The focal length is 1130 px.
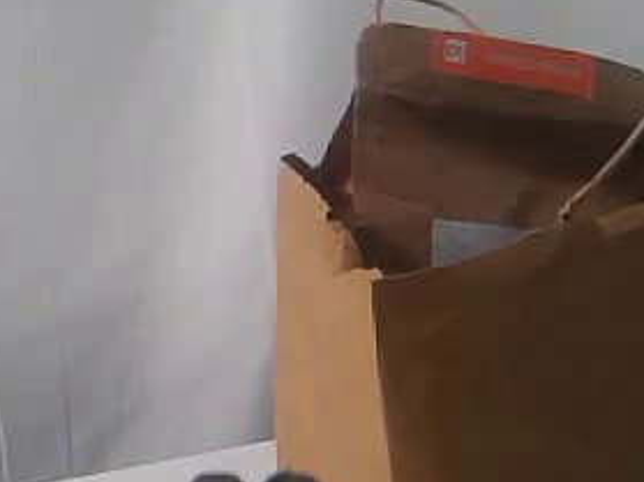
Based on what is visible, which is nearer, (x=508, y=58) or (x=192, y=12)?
(x=508, y=58)

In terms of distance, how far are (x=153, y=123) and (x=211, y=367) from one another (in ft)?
0.61

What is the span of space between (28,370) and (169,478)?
13.4 centimetres

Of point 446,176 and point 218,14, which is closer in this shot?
point 446,176

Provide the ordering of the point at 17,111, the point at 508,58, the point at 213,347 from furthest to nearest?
the point at 213,347 → the point at 17,111 → the point at 508,58

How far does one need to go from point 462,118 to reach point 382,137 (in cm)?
2.0

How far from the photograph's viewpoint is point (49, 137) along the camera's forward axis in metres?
0.74

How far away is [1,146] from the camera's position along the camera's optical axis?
731mm

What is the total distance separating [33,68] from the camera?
72.6 cm

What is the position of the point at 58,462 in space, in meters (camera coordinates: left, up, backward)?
(0.189, -0.159, -0.803)

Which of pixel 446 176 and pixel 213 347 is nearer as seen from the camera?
pixel 446 176

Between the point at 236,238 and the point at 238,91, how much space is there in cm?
10.5

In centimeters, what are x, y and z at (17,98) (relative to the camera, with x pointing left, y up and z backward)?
(19.8, 9.3, -72.7)

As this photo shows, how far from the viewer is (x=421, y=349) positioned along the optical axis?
25.2 cm

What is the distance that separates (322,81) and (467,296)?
21.92 inches

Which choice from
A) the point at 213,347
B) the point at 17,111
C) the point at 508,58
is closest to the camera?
the point at 508,58

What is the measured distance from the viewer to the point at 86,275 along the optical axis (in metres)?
0.78

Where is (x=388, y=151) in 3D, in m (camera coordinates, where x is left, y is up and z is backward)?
(-0.015, 0.021, -0.262)

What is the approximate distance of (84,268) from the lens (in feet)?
2.54

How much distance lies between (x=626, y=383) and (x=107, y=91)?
1.722ft

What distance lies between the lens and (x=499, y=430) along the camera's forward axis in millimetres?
270

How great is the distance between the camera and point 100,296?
78.2 cm

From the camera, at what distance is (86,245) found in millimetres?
769
